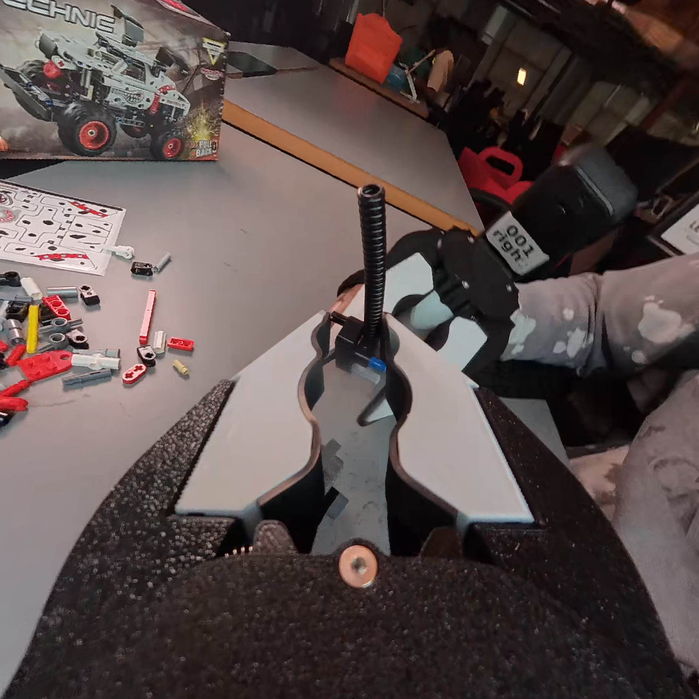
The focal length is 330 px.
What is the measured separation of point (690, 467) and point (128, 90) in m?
0.592

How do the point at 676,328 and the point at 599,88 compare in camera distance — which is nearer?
the point at 676,328

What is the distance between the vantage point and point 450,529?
6.0cm

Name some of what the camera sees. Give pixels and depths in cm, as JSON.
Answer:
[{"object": "grey bench", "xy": [259, 229], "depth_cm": 40.3}, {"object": "small black assembly", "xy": [352, 343], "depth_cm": 14.1}, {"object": "ribbed black hose", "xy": [372, 263], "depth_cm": 10.6}, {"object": "blue pin", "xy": [376, 364], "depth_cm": 13.4}]

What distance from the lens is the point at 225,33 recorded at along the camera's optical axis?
382 mm

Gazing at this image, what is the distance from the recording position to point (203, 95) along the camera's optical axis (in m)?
0.406

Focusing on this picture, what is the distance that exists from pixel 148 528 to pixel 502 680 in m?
0.059

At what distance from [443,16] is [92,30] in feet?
18.523

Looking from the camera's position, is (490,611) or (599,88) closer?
(490,611)

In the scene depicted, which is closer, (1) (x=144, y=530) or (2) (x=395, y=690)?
(2) (x=395, y=690)

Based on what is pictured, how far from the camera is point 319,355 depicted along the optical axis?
0.352 feet

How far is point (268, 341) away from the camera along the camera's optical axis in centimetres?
28.8

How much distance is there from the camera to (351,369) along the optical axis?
15.3cm

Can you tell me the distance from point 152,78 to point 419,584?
19.25 inches

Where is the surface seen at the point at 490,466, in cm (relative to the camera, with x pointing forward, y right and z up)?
(7.1, 3.1, -2.5)

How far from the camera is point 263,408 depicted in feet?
0.285

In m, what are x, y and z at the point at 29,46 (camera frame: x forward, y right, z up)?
(0.277, -0.259, 0.245)

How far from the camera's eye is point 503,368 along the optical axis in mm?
362
